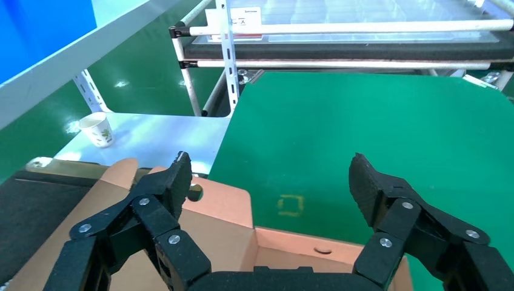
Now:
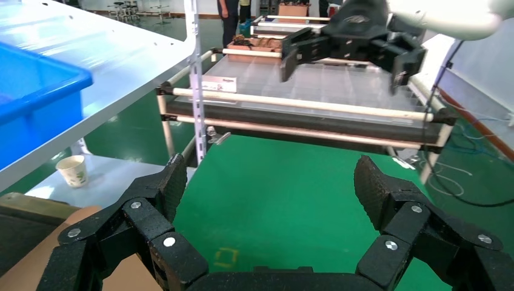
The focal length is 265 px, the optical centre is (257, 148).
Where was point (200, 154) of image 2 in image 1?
[233, 98]
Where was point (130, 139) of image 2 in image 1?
[147, 97]
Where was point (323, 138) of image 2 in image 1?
[368, 68]
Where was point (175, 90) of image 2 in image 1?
[192, 30]
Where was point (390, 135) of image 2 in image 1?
[452, 55]
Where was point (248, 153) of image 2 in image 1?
[290, 88]
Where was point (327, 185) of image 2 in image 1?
[392, 115]
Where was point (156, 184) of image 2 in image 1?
on the gripper
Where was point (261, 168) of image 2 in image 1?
[309, 104]
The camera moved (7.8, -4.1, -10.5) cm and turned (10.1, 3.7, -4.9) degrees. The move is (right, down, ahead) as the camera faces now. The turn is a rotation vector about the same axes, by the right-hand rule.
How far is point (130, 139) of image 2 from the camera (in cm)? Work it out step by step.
In image 1: (147, 97)
Lens distortion: small
Without the rotation = (147, 97) rotated by (-10.1, -3.7, 4.9) degrees = (132, 134)
Parallax in y = 134 - 139 = -5 px, too small to triangulate
Depth ≈ 256.1 cm
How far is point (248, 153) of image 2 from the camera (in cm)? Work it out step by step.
In image 1: (290, 88)
Lens distortion: small
Without the rotation = (290, 88) rotated by (-10.1, -3.7, 4.9) degrees = (275, 138)
Parallax in x = 275 - 248 = 27 px
Pixels from centre = 275 - 257 = 18 px
Depth = (focal length × move right - pixels from centre × move ahead) / parallax = (265 × 7.8 - 18 × (-10.5)) / 27 = (2067 - (-189)) / 27 = 2256 / 27 = 83.6 cm
